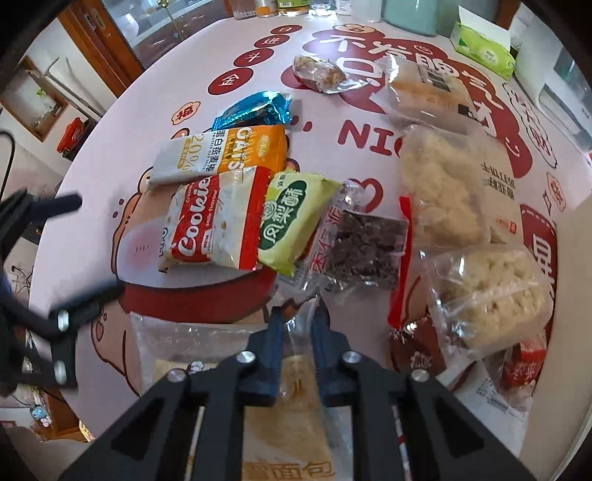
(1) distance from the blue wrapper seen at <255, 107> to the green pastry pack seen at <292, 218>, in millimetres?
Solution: ~104mm
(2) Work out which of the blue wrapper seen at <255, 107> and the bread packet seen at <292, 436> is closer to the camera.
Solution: the bread packet
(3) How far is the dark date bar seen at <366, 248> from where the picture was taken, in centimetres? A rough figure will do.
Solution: ~12cm
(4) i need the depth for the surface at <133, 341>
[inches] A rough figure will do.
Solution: ~5in
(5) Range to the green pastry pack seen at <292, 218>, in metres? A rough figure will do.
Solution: ~0.12m
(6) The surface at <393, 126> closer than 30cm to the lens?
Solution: yes
